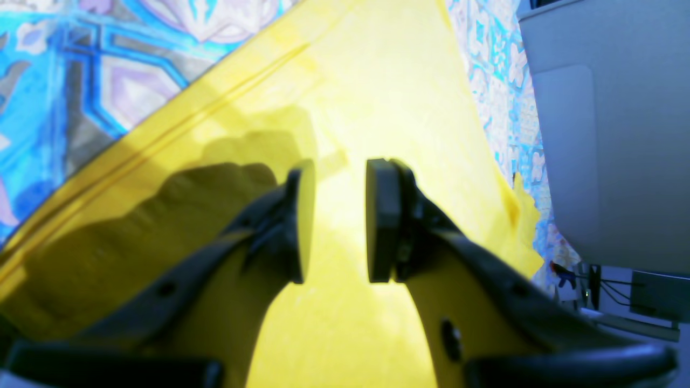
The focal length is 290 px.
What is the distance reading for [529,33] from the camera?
1.799 ft

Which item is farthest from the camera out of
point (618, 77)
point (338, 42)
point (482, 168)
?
point (618, 77)

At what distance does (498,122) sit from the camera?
17.52 inches

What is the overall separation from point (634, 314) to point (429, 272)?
1621 millimetres

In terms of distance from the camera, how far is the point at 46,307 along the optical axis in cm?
9.5

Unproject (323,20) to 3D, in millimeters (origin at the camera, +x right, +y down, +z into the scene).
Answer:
(-18, -113, 186)

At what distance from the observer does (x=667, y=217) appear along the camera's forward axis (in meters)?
0.64

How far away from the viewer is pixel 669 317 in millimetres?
1079

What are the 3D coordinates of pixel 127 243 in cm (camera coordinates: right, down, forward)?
(-8.6, 1.8, 11.2)

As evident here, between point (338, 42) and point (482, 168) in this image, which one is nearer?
point (338, 42)

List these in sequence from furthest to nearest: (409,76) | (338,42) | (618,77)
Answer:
1. (618,77)
2. (409,76)
3. (338,42)

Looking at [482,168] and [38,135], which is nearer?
[38,135]

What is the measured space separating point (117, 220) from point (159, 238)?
0.02 meters

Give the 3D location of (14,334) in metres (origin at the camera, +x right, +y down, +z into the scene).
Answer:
(-0.106, 0.043, 0.089)

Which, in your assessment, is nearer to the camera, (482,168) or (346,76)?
(346,76)

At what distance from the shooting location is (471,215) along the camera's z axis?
0.36 metres

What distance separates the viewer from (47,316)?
0.10 m

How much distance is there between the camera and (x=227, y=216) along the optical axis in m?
0.14

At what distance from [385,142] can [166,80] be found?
15.1 centimetres

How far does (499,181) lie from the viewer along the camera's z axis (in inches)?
17.29

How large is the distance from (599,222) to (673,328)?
808mm

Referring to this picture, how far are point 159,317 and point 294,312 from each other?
0.12 m

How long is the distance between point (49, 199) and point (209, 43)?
9.0 cm
